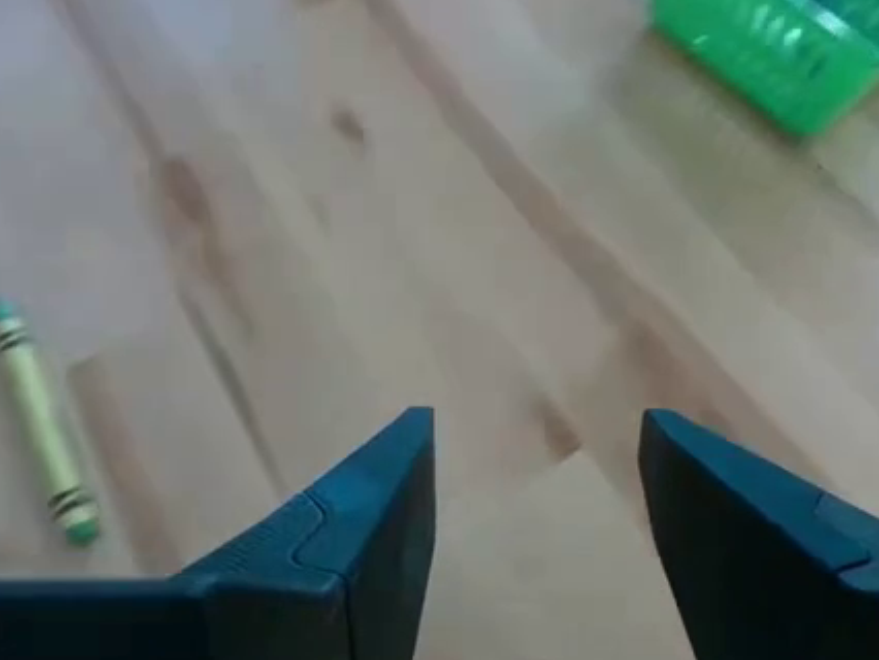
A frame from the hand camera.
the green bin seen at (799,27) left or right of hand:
right
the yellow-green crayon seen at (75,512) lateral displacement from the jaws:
13.4cm left
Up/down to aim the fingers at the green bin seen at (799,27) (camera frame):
up
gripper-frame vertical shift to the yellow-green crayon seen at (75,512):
6.4cm down
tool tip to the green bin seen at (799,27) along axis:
15.2cm
